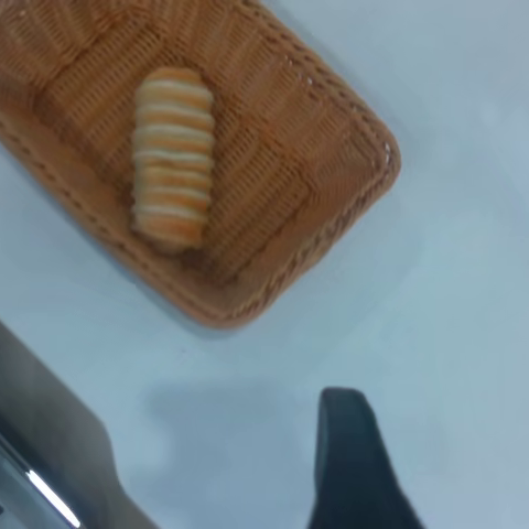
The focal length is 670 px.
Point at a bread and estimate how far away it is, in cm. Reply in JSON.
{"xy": [173, 138], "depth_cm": 50.5}
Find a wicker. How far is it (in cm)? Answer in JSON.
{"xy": [50, 71], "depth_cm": 55.3}
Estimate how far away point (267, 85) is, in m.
0.527
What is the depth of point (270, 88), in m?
0.528
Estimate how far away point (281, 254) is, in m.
0.499
